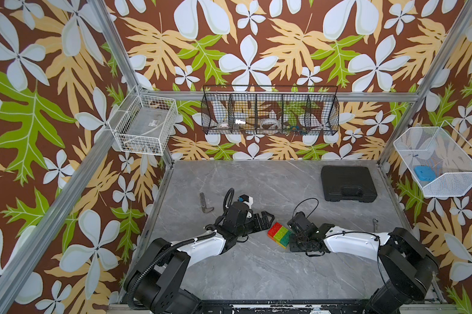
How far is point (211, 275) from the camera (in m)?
0.853
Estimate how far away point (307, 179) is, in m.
1.152
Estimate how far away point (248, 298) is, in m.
0.803
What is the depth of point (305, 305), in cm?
79.0
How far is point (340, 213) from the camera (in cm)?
103.7
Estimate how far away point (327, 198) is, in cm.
104.6
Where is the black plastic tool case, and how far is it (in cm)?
(359, 185), 104.8 cm
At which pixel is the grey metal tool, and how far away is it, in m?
(205, 209), 1.026 m
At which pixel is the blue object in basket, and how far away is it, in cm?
(425, 173), 81.8 cm
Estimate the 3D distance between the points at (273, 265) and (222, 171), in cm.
56.5
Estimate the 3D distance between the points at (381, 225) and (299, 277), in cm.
44.7
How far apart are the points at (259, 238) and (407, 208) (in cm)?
72.5
